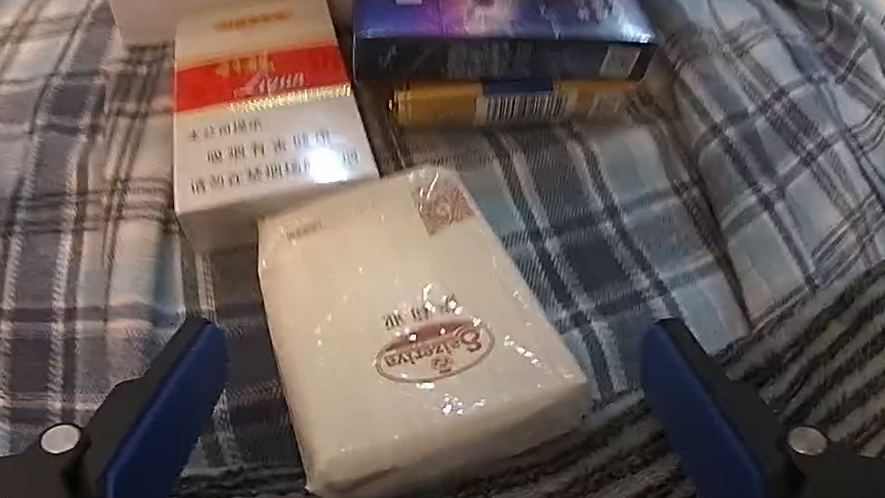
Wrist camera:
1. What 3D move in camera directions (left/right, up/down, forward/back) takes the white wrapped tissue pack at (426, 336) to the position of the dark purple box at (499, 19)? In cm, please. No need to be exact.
right: 2, up: 8, forward: 5
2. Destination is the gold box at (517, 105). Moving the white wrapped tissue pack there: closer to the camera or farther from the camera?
farther
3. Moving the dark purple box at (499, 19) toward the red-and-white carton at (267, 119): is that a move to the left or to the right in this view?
left
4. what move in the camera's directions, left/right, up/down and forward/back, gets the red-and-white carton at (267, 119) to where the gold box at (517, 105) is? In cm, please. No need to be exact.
right: 7, up: 1, forward: 3
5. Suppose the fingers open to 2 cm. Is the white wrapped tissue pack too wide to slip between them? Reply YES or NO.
YES
